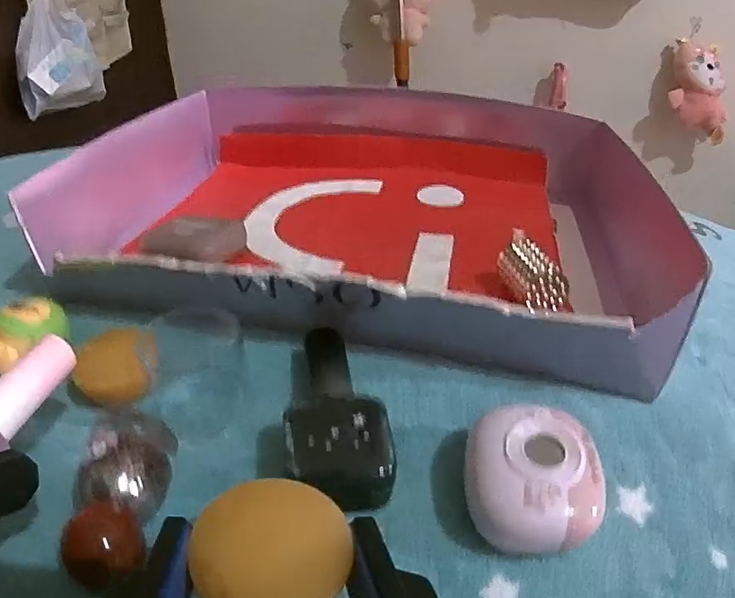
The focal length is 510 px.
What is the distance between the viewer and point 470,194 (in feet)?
1.153

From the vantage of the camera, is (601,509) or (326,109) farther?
(326,109)

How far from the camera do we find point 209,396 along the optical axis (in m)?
0.165

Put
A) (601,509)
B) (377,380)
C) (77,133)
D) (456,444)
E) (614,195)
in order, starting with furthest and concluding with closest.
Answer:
1. (77,133)
2. (614,195)
3. (377,380)
4. (456,444)
5. (601,509)

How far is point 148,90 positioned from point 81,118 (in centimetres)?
29.1

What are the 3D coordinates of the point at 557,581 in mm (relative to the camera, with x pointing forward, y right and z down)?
(130, 62, 81)

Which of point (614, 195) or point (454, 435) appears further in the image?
point (614, 195)

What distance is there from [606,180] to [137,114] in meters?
1.277

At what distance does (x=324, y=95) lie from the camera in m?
0.372

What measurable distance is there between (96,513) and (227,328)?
0.079 metres

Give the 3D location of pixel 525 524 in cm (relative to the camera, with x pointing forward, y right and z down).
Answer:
(12.8, 4.7, 6.0)

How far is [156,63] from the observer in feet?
4.162

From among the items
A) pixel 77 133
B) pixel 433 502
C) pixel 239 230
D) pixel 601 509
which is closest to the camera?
pixel 601 509

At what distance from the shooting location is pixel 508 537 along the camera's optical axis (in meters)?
0.131

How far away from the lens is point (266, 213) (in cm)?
32.6

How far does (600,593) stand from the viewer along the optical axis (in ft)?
0.414

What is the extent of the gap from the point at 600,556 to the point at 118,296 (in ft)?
0.761

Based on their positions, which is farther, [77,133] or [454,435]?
[77,133]

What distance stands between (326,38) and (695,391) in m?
1.284

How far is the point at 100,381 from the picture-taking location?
0.175 m

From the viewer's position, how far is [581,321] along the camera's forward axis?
0.567 ft

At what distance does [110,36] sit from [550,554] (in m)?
1.344

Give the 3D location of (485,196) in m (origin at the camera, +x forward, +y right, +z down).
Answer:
(0.349, 0.084, -0.074)
